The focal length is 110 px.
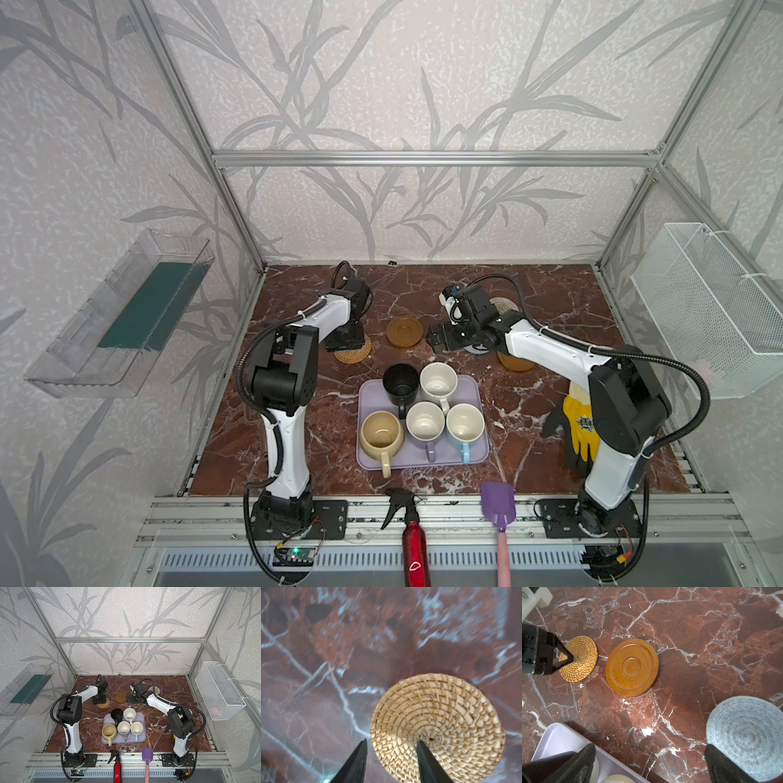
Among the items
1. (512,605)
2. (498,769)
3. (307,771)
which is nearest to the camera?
(512,605)

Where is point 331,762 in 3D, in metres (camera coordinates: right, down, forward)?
(-0.072, 0.086, 0.130)

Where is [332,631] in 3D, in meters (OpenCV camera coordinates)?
(-0.052, -0.044, 0.097)

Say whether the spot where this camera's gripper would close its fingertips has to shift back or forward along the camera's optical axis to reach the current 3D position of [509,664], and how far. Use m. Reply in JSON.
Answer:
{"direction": "back", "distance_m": 0.018}

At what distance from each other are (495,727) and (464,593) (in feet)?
0.295

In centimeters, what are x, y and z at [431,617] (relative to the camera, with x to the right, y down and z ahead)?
(2.9, -4.6, 7.9)

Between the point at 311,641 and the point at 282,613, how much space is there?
36mm

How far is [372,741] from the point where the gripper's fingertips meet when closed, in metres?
0.018

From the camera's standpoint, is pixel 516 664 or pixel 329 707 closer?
pixel 516 664

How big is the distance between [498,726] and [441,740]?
0.041 metres

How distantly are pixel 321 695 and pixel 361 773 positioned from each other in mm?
78

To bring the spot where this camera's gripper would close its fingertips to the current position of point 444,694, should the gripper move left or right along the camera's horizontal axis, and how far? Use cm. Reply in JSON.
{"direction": "right", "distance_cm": 4.1}

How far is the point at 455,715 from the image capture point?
84mm

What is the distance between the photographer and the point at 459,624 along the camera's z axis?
0.252 ft

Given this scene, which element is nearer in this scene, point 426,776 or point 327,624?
point 426,776

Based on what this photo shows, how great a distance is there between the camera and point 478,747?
0.086 metres

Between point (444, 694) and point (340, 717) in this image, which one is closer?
point (444, 694)

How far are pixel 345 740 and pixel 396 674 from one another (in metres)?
0.087

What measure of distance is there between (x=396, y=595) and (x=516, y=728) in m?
0.129

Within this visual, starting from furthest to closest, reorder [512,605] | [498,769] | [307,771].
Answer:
[307,771] → [498,769] → [512,605]

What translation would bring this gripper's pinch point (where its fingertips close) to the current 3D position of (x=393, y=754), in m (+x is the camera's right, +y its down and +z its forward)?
(0.003, 0.009, 0.006)

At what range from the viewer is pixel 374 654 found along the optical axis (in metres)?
0.093

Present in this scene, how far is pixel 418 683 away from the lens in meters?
0.086

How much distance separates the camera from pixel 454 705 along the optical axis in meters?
0.083

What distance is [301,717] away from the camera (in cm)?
12.5

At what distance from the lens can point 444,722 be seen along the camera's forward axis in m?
0.087

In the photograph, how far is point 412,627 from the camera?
0.083 meters
